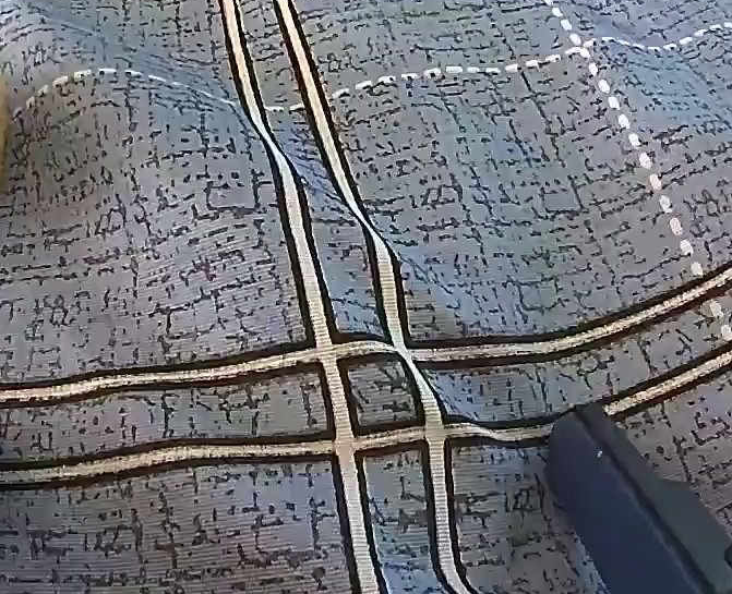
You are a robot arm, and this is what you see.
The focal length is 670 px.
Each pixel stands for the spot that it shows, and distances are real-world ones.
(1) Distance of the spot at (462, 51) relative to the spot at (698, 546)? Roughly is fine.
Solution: Approximately 12cm.
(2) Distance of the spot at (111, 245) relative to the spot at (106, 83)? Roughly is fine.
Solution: Approximately 4cm.
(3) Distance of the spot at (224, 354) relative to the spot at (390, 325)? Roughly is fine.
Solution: Approximately 3cm.
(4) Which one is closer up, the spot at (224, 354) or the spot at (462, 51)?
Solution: The spot at (224, 354).
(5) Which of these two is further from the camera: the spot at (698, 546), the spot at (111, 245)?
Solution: The spot at (111, 245).
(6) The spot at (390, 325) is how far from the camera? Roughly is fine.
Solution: Approximately 11cm.
